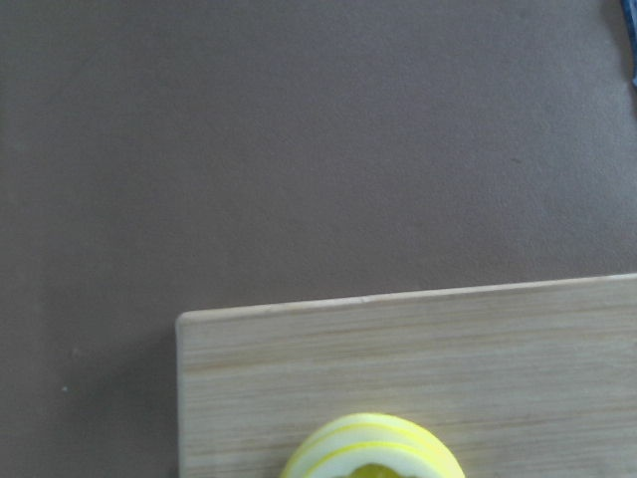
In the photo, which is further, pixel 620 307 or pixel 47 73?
pixel 47 73

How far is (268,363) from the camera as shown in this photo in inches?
6.08

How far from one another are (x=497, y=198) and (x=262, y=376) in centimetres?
11.1

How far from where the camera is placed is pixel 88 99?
19.2cm

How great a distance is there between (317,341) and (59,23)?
17.5 cm

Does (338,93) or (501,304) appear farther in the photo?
(338,93)

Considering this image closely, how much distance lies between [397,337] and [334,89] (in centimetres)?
10.3

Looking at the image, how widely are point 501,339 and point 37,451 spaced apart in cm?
17.2

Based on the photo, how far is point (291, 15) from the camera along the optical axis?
0.196 meters

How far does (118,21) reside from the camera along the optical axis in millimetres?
198

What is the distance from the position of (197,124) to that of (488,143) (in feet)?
0.386

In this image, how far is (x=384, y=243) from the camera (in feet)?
0.585

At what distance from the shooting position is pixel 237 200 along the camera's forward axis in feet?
0.601

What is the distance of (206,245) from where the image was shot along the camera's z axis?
18.0 cm

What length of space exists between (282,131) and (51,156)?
0.095 m

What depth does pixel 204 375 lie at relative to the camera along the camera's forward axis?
15.5cm

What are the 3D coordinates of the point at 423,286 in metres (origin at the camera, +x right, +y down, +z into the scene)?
(0.039, 0.019, 0.175)

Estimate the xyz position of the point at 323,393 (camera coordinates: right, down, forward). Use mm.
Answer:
(1, 52, 152)

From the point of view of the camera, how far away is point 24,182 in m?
0.187

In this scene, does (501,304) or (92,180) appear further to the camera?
(92,180)

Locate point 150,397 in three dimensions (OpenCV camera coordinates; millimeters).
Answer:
(-63, 60, 171)
